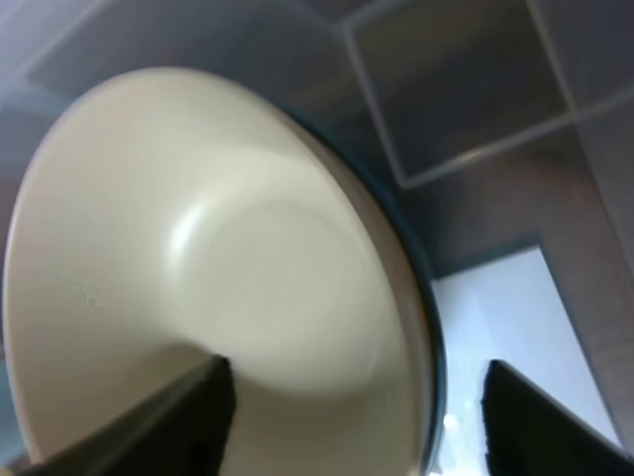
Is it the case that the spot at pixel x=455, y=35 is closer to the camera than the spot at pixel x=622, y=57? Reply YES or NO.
NO
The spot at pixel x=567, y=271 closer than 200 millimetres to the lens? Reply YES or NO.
YES
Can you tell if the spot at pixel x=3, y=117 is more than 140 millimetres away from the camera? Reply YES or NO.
YES
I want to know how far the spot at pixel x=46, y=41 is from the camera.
267 millimetres
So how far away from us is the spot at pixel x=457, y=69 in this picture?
163 millimetres
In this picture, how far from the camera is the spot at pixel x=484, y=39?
158 millimetres
